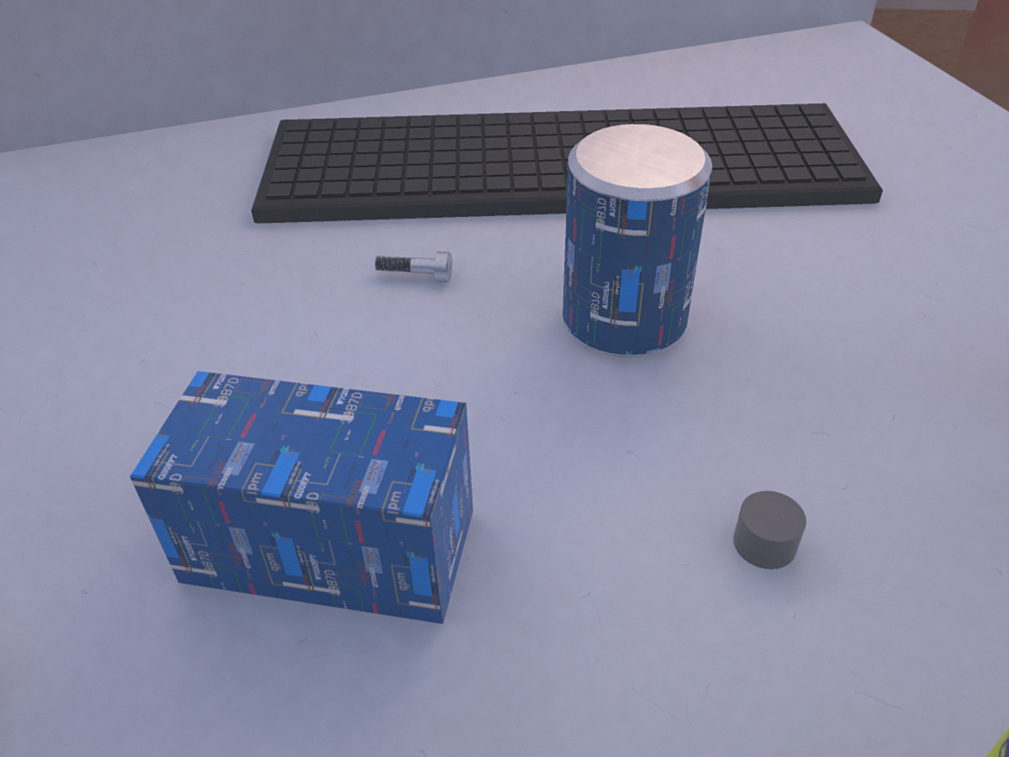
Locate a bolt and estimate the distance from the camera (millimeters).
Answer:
[418, 265], 557 millimeters

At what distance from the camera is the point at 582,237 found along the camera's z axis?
1.534ft

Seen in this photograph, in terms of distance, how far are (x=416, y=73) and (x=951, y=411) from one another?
1.661ft

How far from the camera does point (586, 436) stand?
46.5 cm

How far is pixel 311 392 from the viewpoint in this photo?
38.4 cm

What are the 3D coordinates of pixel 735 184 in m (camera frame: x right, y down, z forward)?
(0.160, -0.134, 0.618)

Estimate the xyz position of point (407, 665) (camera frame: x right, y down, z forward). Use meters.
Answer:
(-0.040, 0.119, 0.371)

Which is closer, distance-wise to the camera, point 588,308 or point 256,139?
point 588,308

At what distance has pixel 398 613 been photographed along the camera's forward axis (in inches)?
15.14

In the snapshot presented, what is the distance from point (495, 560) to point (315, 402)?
110mm

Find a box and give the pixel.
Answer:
[312, 494]

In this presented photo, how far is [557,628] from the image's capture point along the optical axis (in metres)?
0.382

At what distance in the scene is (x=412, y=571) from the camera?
36.1cm

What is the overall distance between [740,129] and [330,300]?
0.340 meters

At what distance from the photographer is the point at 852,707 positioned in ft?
1.162

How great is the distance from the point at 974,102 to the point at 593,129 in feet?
1.077

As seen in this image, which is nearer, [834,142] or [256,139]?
[834,142]

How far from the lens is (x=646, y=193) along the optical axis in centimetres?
43.5
